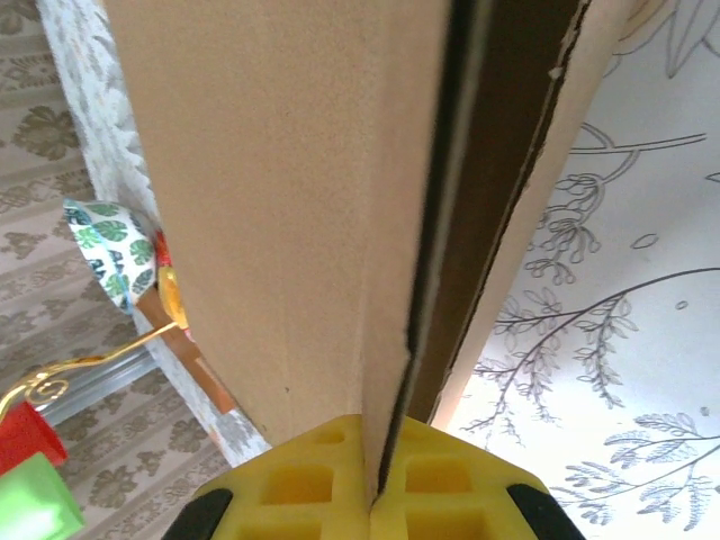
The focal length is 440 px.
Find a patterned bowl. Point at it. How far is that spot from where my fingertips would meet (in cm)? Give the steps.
Where the fingertips would meet: at (368, 437), depth ≈ 9.3 cm
Patterned bowl: at (116, 246), depth ≈ 38.0 cm
Ahead = object depth − fingertip depth = 38.0 − 9.3 = 28.7 cm
Right of the fingertips ≈ -21.7 cm
Down from the fingertips ≈ -5.5 cm
Total distance = √(ahead² + right² + down²) = √(28.7² + (-21.7)² + (-5.5)²) = 36.4 cm
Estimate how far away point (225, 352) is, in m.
0.239
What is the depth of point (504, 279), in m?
0.140
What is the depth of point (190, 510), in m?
0.059
